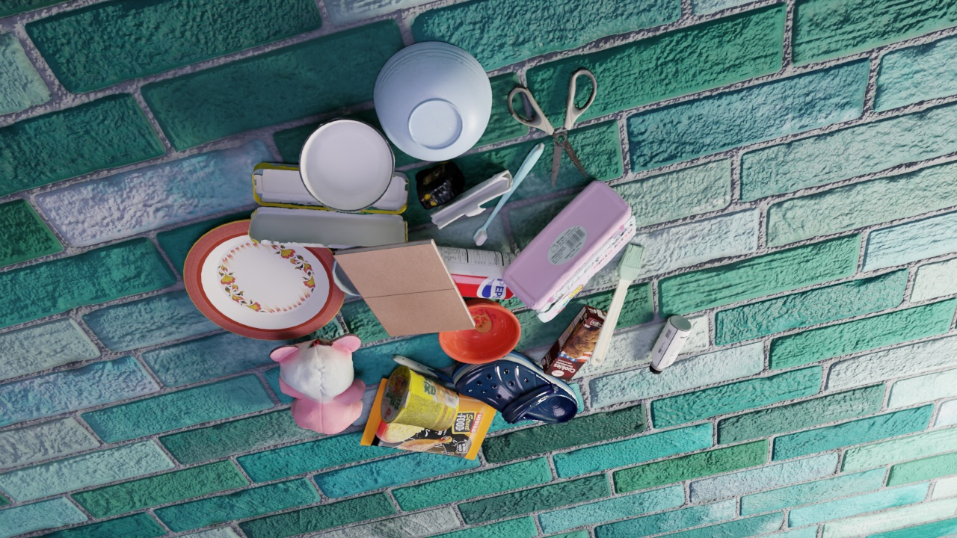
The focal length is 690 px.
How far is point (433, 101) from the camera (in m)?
0.802
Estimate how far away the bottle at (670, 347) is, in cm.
116.7
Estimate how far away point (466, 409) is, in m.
1.220
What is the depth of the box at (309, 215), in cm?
91.1
